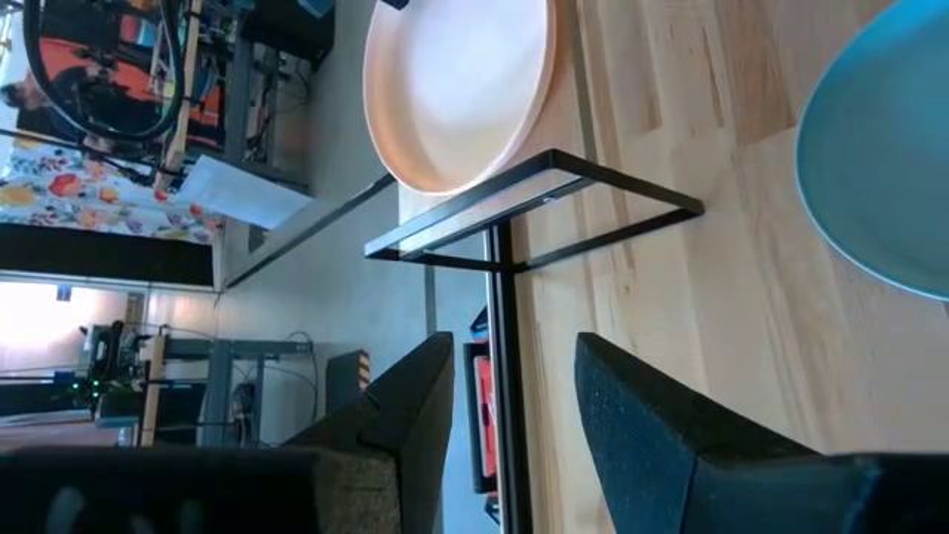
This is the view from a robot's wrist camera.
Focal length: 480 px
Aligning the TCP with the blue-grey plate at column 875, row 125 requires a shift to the right.
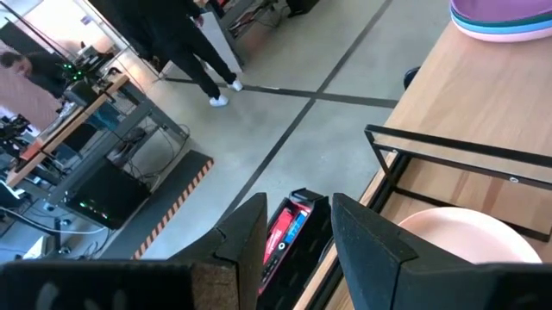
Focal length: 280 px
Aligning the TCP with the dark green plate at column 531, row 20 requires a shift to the right.
